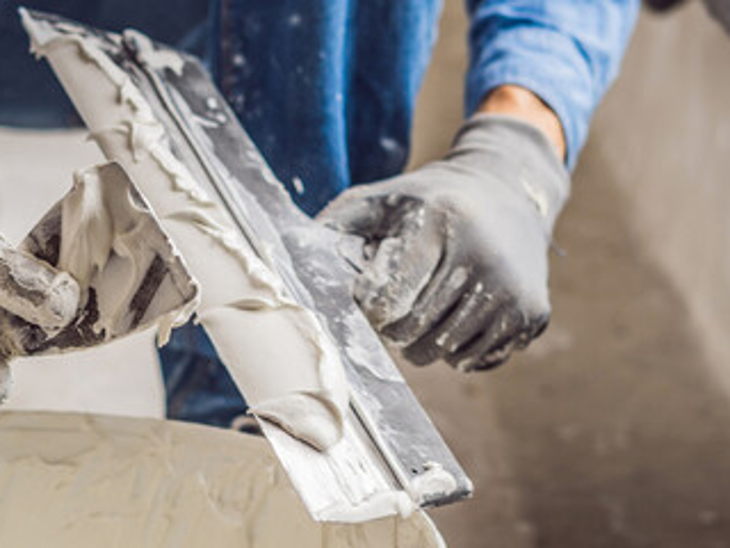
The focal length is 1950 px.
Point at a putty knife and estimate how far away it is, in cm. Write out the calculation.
Position in the image: (281, 243)
Edges: (26, 10), (423, 503)
Size in the image = √((423 − 26)² + (503 − 10)²) = 633 px
Physical size ≈ 33.8 cm
Distance = focal length × physical size / size in the image = 1950 × 33.8 / 633 = 104.1 cm
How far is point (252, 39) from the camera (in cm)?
124.7
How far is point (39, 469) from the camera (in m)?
1.08
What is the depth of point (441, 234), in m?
1.09
